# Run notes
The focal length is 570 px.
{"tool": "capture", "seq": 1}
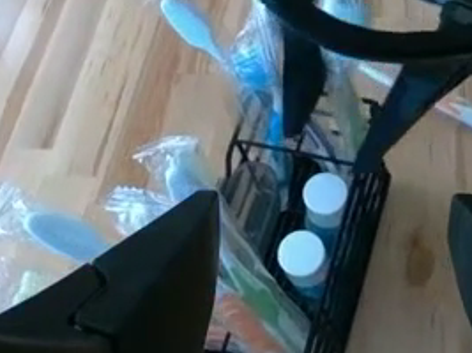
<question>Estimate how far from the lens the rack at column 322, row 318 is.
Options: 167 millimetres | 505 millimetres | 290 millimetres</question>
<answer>290 millimetres</answer>
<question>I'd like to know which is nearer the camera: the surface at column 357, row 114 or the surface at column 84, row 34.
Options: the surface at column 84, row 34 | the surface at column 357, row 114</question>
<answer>the surface at column 357, row 114</answer>
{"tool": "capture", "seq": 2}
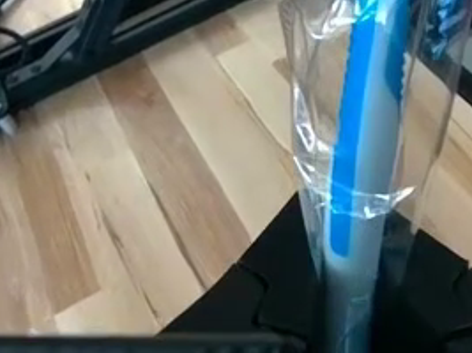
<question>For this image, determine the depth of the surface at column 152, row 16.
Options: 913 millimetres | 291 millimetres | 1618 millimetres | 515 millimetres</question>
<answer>515 millimetres</answer>
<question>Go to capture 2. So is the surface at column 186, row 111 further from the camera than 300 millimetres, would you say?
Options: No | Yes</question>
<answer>Yes</answer>
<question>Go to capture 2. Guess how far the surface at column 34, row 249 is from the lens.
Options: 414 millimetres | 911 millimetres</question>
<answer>414 millimetres</answer>
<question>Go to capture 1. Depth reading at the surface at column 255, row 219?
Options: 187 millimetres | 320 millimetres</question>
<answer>320 millimetres</answer>
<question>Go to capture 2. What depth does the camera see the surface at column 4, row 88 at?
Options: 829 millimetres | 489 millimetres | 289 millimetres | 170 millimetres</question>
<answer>489 millimetres</answer>
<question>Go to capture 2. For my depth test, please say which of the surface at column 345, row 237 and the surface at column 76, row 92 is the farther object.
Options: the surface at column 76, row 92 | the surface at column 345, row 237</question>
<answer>the surface at column 76, row 92</answer>
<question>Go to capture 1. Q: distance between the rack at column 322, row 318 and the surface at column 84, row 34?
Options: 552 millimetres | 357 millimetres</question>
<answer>357 millimetres</answer>
